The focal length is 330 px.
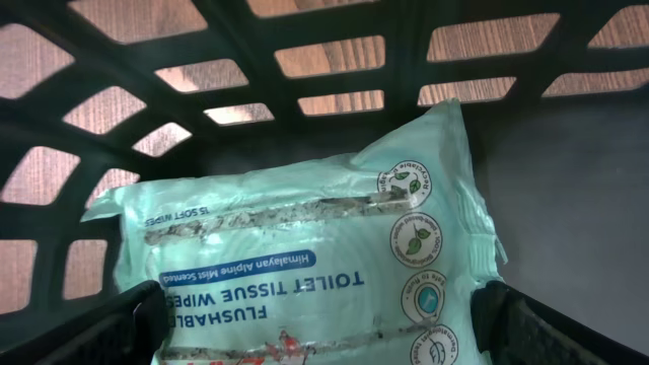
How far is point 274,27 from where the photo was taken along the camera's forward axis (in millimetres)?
72

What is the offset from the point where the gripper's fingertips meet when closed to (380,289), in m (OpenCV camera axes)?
(0.015, -0.006, -0.011)

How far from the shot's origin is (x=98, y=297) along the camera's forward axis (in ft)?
0.360

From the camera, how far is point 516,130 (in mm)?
118

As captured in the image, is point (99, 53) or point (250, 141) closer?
point (99, 53)

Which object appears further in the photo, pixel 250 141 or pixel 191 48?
pixel 250 141

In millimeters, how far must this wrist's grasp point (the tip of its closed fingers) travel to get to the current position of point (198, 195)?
47

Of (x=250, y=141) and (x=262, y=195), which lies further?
(x=250, y=141)

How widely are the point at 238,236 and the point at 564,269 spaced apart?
0.109m

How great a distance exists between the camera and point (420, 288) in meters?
0.085

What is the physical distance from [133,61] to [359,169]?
63 millimetres

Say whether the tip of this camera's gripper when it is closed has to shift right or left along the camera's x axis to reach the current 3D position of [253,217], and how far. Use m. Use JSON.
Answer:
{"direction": "left", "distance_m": 0.019}

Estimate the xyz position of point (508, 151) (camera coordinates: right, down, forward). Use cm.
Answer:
(6.6, -1.1, 11.8)

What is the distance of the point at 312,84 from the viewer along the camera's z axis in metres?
0.093

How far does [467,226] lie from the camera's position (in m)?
0.092

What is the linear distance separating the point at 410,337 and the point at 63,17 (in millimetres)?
105

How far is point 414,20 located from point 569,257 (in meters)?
0.098

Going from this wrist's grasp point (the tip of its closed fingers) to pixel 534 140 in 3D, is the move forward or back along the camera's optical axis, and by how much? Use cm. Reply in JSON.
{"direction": "forward", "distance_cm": 2.2}

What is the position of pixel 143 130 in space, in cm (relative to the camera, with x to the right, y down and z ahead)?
(-5.8, -1.7, 10.5)

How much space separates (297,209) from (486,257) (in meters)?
0.054

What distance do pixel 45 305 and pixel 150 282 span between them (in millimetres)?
36

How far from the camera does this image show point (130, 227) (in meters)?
0.098

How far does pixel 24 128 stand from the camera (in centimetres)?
7.8

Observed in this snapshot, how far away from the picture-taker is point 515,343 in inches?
3.14

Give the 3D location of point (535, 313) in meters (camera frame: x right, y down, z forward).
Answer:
(0.047, 0.029, 0.073)
